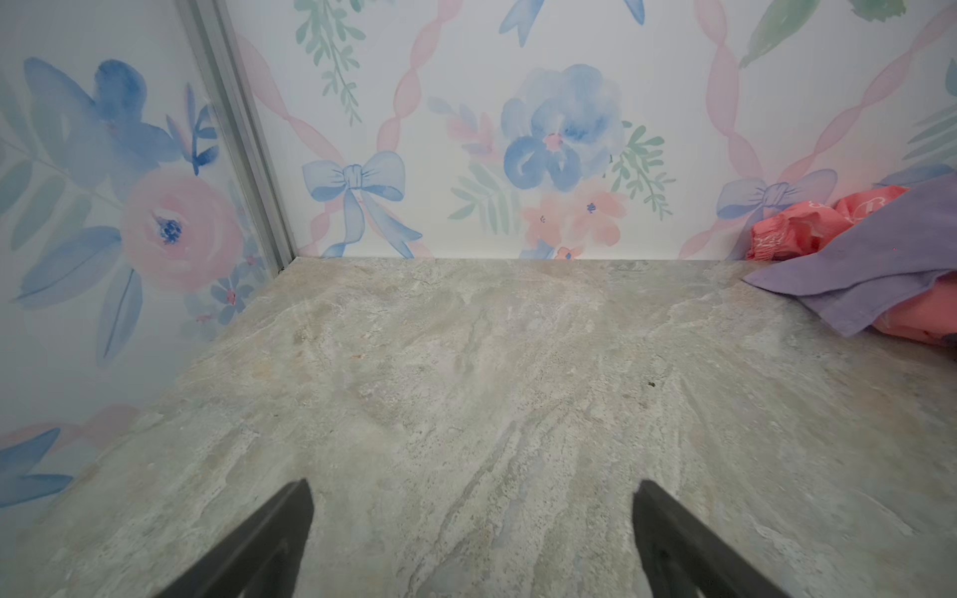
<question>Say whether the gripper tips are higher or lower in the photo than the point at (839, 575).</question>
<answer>higher</answer>
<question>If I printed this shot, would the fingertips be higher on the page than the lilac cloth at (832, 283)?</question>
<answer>no</answer>
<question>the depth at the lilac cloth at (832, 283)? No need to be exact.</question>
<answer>roughly 13 inches</answer>
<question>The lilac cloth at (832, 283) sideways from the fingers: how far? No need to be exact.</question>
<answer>15 inches to the right</answer>
